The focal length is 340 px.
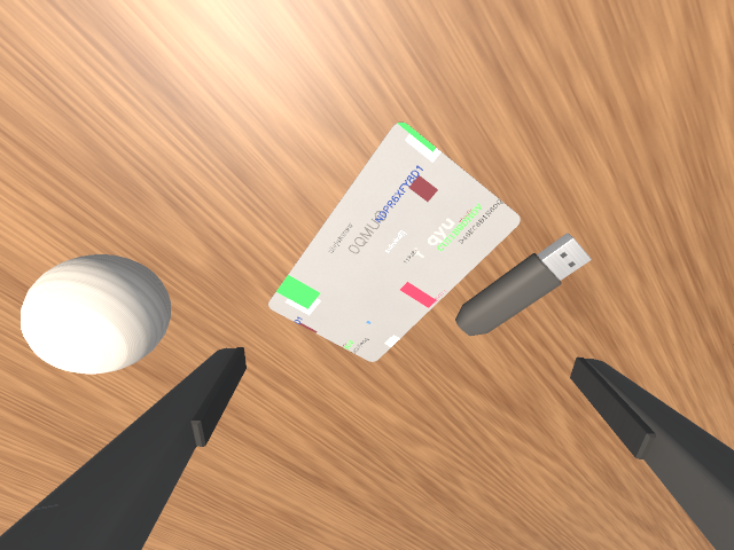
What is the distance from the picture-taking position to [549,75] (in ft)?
0.309

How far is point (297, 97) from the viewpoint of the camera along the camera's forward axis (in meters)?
0.098

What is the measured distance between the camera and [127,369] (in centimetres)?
16.0

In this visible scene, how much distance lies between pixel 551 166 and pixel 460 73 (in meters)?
0.041

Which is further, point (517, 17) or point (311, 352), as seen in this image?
point (311, 352)

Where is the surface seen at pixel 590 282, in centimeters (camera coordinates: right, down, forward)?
(8.4, 0.3, 13.0)

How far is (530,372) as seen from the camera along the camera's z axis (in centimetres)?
15.6

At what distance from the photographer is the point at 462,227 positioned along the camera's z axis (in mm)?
118

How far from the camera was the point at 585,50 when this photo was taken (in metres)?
0.091

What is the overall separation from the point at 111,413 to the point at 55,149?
136 mm

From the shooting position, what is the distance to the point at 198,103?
3.92 inches

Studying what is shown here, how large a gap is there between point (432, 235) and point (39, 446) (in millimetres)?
249

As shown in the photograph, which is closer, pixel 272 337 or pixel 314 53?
pixel 314 53

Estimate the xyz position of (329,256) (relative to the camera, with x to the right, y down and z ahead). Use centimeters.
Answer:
(-1.4, -0.7, 12.5)

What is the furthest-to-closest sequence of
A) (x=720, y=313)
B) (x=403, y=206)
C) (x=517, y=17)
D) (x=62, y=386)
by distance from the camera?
(x=62, y=386)
(x=720, y=313)
(x=403, y=206)
(x=517, y=17)

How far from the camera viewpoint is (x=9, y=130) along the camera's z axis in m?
0.105
